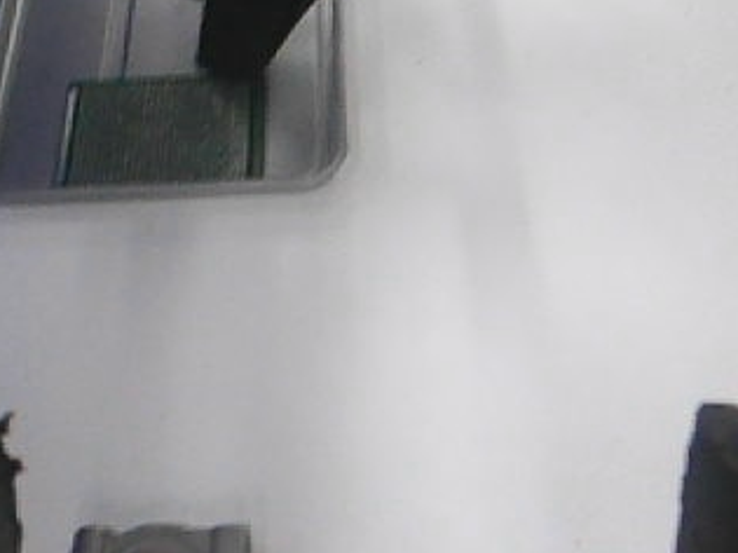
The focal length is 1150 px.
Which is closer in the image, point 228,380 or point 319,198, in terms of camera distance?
point 228,380

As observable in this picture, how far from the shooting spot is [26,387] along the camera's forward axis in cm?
38.6

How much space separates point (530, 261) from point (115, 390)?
15.0cm

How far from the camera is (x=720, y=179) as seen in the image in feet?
1.392

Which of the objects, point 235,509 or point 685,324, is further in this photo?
point 685,324

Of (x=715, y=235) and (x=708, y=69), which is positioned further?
(x=708, y=69)

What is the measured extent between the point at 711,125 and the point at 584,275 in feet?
0.281

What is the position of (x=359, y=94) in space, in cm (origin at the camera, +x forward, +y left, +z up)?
(45.4, 0.4, 7.2)

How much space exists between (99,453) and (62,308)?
5.9cm

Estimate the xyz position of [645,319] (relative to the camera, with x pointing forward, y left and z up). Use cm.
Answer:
(39.3, -9.3, -1.4)

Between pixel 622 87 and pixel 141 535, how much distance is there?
248mm

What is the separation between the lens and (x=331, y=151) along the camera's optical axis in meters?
0.435

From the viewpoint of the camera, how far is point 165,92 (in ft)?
1.489

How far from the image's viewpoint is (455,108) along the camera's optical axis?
449 millimetres

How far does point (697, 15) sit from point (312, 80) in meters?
0.159

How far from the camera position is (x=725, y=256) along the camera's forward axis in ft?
1.332

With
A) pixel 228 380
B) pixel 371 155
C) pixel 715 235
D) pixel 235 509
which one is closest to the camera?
pixel 235 509

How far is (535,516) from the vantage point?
14.04 inches

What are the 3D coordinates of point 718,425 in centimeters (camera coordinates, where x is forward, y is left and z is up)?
(10.3, -3.0, -1.3)

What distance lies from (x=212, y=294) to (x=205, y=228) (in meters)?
0.029

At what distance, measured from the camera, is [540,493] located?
361 millimetres

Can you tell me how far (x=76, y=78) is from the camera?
462 mm

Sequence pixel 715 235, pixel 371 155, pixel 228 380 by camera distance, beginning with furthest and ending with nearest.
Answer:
pixel 371 155, pixel 715 235, pixel 228 380
